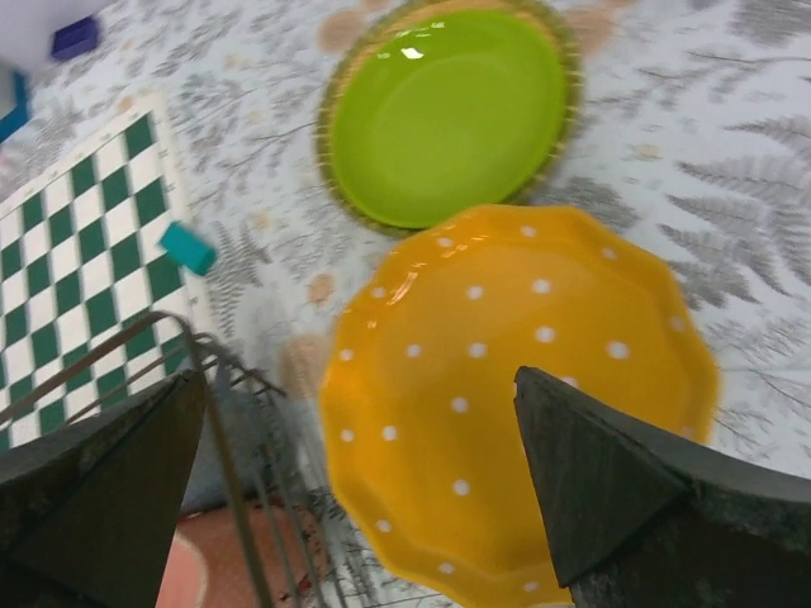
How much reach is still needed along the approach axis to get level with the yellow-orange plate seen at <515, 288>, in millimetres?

Roughly 110 millimetres.

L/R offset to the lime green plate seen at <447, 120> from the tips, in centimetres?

5.6 centimetres right.

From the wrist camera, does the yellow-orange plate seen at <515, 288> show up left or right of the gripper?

Right.

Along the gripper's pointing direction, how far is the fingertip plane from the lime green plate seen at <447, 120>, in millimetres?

Roughly 236 millimetres.

